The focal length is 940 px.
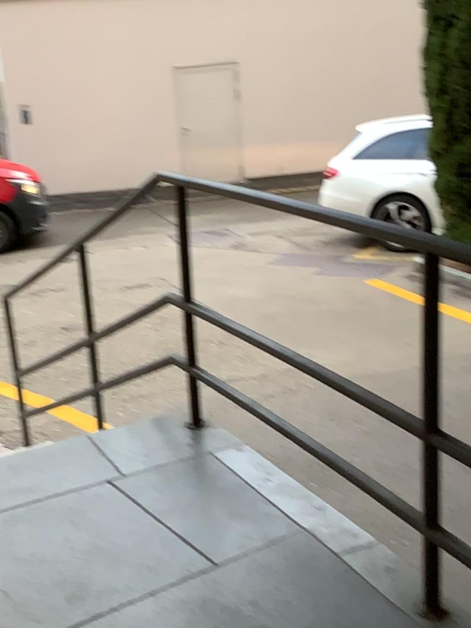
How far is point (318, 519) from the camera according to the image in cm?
277

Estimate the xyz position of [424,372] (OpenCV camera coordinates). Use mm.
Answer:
(429, 134, 2170)

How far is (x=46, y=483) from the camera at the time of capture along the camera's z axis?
3.08 meters

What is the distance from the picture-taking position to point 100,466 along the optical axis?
3196mm

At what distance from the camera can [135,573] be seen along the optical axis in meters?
2.56

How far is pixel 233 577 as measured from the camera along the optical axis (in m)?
2.52

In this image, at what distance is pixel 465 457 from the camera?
2.13 metres

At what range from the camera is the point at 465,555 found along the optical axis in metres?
2.14

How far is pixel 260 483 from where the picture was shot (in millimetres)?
2996

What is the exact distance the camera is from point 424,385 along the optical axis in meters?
2.16
